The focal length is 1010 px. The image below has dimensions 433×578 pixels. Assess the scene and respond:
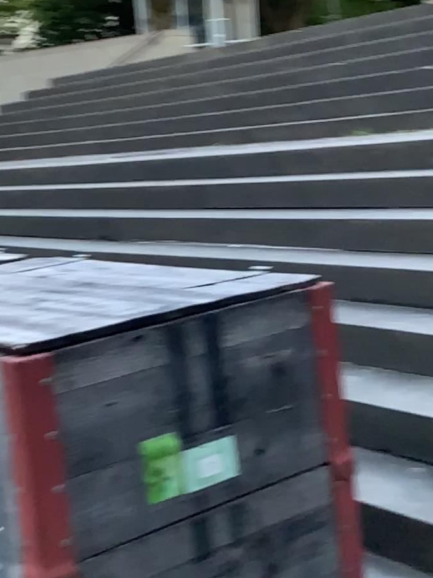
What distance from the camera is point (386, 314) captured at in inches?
149

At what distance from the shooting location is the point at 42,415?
6.08ft

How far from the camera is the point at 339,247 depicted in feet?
14.5

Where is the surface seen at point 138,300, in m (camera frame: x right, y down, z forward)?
(-0.17, 0.03, 2.18)

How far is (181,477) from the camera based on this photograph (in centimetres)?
205

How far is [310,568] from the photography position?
7.55ft

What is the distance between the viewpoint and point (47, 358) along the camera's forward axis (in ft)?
6.11

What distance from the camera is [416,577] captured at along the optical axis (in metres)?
2.72

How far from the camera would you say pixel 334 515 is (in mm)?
2342

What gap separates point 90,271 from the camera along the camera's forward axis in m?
2.67
